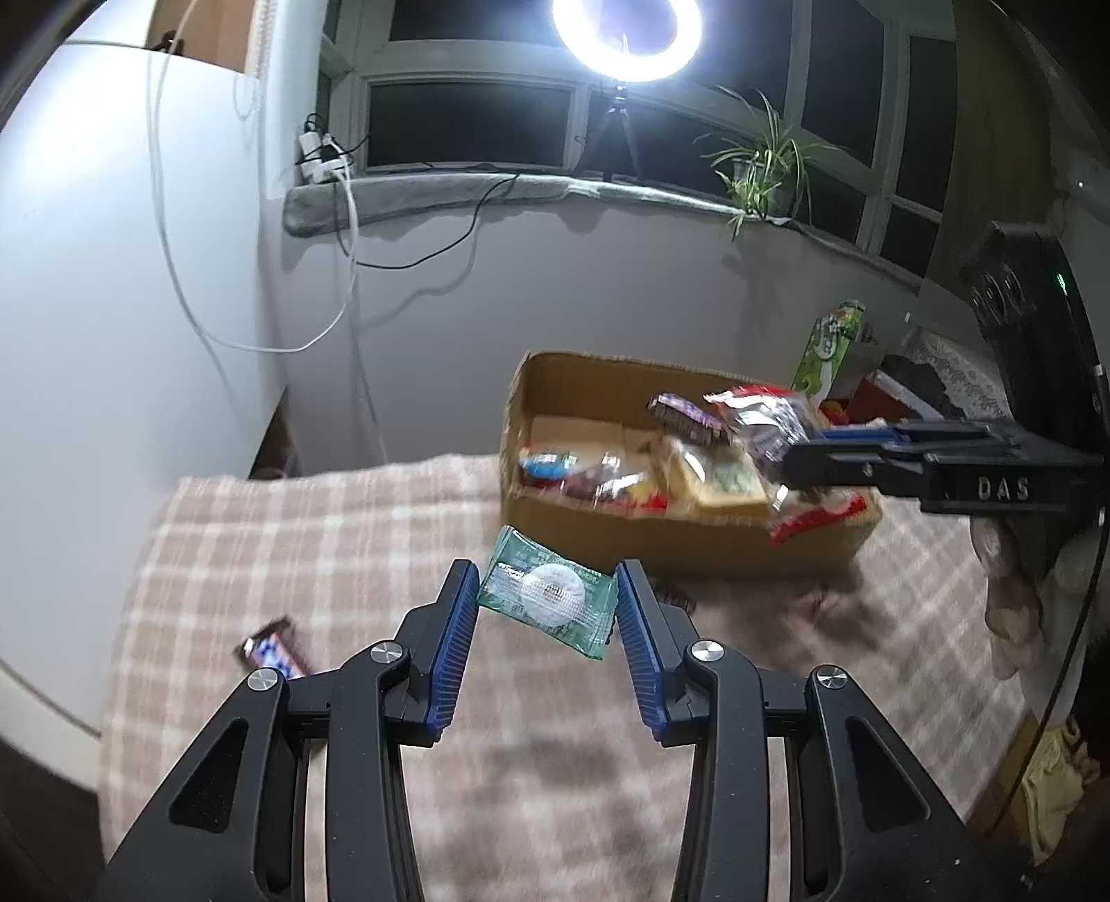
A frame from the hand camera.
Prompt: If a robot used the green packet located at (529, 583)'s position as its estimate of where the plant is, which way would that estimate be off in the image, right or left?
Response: left

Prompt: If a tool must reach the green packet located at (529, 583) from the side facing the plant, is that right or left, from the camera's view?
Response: right

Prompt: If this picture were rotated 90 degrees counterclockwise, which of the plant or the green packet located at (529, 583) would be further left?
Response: the plant

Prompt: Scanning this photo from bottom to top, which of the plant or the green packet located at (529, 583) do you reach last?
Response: the plant

